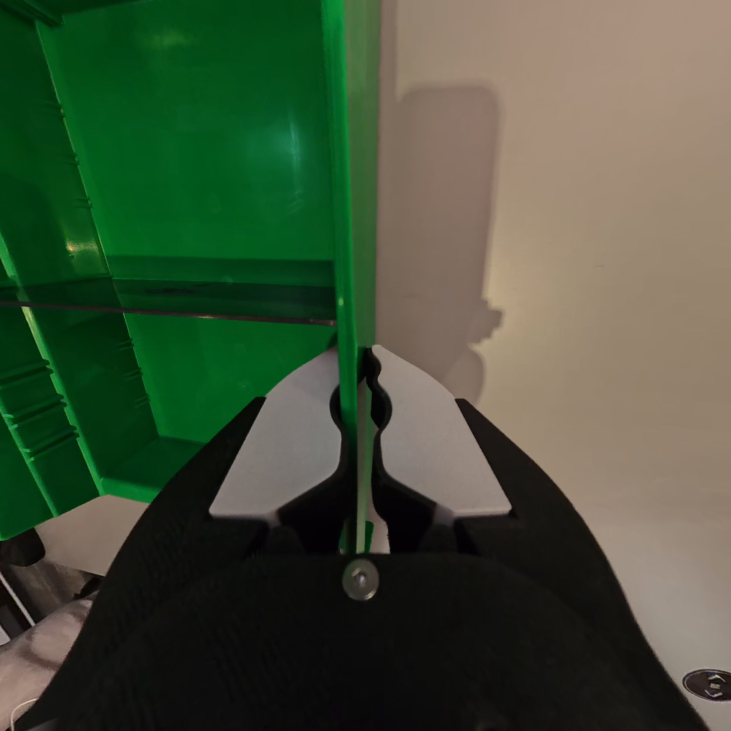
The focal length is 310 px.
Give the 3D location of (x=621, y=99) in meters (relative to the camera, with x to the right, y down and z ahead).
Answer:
(0.103, -0.107, 0.123)

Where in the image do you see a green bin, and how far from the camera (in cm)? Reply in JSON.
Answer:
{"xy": [198, 178], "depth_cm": 16.6}

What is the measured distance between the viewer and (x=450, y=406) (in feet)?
0.305

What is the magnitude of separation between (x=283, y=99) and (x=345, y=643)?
19.5cm

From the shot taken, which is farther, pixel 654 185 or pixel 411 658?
pixel 654 185

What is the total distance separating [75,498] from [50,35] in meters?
0.263

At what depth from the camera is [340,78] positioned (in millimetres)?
68

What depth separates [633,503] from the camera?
0.184 meters

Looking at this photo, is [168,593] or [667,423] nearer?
[168,593]

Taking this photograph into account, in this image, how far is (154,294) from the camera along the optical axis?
0.163 m

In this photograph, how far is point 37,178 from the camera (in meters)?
0.167

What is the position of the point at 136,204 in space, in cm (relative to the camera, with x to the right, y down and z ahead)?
(-13.4, -9.5, 18.0)

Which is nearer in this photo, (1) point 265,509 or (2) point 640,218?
(1) point 265,509

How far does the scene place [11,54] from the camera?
15.0 cm

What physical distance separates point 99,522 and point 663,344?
0.518 metres

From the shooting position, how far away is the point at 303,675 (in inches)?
1.60

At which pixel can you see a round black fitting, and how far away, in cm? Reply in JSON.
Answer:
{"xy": [708, 686], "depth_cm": 22.0}

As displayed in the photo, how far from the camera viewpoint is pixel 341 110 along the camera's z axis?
70mm

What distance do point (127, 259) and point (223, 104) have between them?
112 millimetres
